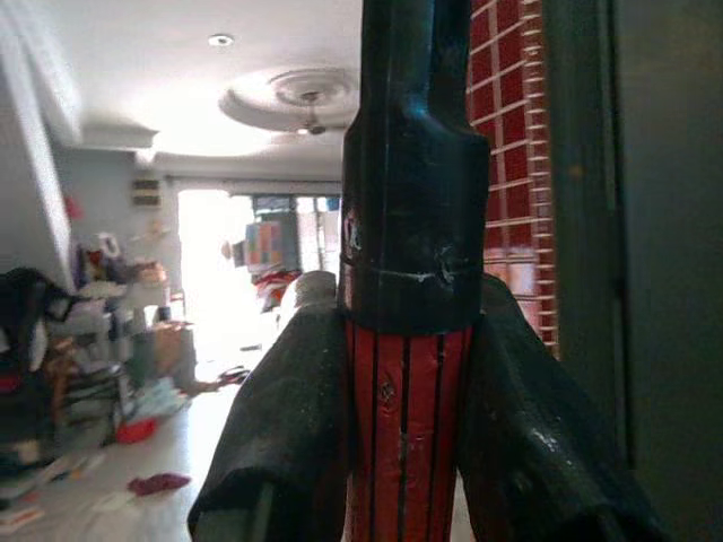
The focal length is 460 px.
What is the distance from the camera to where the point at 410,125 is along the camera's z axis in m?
0.06

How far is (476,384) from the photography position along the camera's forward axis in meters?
0.07

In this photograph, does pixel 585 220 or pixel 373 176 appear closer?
pixel 373 176

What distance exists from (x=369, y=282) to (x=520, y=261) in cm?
56.6

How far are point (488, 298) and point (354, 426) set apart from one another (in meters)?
0.03

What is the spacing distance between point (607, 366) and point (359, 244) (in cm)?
61.5

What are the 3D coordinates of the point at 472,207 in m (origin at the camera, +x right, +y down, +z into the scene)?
(0.016, -0.009, 0.066)

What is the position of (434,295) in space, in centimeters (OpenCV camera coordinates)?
(1.0, 0.3, 6.6)

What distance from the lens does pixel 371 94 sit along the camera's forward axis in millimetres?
65

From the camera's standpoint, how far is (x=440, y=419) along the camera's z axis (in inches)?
2.84

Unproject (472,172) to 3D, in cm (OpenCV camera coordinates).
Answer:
(1.5, -1.4, 6.5)

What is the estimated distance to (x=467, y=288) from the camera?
0.223 ft

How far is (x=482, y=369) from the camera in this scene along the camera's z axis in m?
0.07

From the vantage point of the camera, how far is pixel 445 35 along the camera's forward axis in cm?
6.4

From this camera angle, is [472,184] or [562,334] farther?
[562,334]

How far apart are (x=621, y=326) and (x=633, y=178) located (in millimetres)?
187

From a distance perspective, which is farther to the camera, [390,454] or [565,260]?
[565,260]

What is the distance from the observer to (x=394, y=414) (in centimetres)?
7.2

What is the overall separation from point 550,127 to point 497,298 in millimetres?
564

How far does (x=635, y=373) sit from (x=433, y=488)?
61.1 cm

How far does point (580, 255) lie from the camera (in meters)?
0.58
